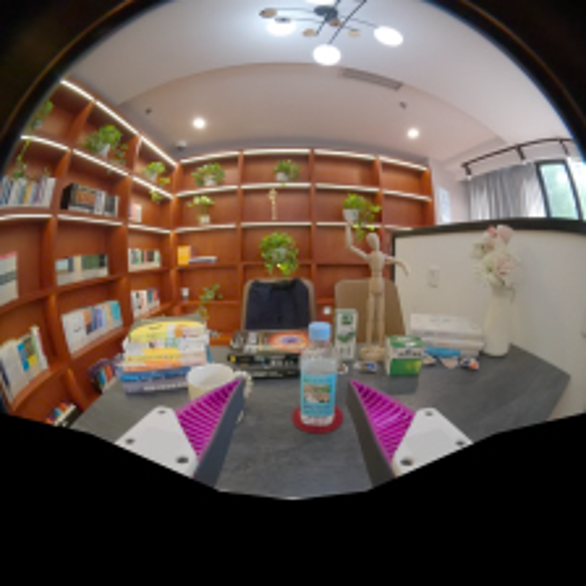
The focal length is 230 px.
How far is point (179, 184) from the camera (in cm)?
221.5
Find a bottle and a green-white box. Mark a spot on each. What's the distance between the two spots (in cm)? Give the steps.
Bottle: pixel (317, 364), depth ≈ 30.3 cm
Green-white box: pixel (404, 351), depth ≈ 44.7 cm
Difference in the image plane ≈ 21.0 cm
Depth difference = 44.7 − 30.3 = 14.4 cm
Straight-line distance = √(difference in the image plane² + depth difference²) = √(21.0² + 14.4²) = 25.5 cm
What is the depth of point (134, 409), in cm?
30.1
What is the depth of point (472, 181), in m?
2.166
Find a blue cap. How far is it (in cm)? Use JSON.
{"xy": [317, 330], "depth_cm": 30.0}
